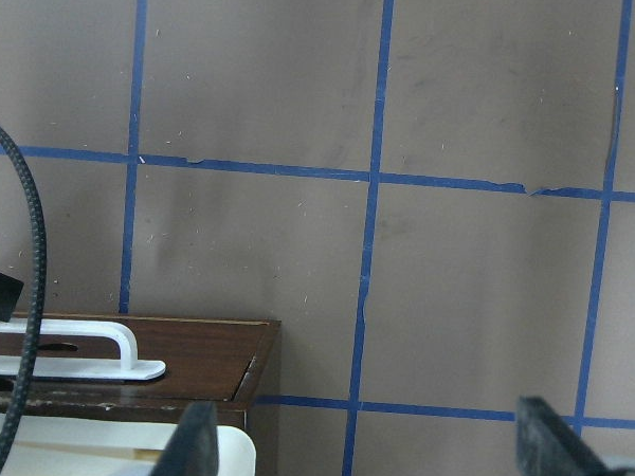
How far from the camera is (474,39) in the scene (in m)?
0.482

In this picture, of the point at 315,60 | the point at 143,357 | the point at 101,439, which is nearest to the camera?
the point at 101,439

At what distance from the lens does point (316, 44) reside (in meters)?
0.484

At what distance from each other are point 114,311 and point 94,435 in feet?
0.794

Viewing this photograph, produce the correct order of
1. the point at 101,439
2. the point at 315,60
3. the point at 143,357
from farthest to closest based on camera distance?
the point at 315,60 > the point at 143,357 > the point at 101,439

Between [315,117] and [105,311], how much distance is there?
29.2 centimetres

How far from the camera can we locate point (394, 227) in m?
0.499

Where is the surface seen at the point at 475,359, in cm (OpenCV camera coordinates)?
(16.5, 12.6, 51.0)

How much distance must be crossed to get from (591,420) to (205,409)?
0.514 metres

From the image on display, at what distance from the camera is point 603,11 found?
1.569ft

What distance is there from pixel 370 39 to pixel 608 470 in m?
0.449

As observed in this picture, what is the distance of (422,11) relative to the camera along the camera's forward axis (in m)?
0.480

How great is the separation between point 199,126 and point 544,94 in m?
0.346

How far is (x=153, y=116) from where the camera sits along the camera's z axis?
1.612ft

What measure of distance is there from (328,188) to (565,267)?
257mm

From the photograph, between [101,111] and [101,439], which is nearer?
[101,439]

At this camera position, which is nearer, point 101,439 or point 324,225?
point 101,439

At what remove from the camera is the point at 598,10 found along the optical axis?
47.8cm

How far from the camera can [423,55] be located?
1.587ft

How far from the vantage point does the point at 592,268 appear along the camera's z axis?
0.501 m

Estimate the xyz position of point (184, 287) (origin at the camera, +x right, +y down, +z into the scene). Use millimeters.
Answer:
(-136, 50, 506)

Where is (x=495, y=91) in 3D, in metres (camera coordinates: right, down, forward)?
(0.178, -0.146, 0.486)

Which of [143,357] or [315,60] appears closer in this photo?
[143,357]
